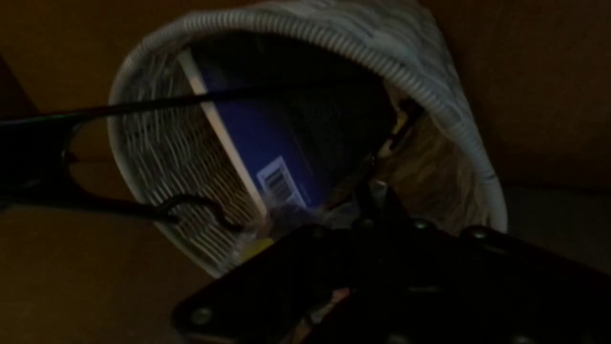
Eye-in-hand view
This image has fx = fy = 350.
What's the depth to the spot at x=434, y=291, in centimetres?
approximately 9.3 cm

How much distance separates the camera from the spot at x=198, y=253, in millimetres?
approximately 344 mm

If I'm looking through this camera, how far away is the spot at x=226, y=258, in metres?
approximately 0.354 m

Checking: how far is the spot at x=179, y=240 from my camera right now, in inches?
approximately 13.2 in

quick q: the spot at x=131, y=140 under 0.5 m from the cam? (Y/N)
Y

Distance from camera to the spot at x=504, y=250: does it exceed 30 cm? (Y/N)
N

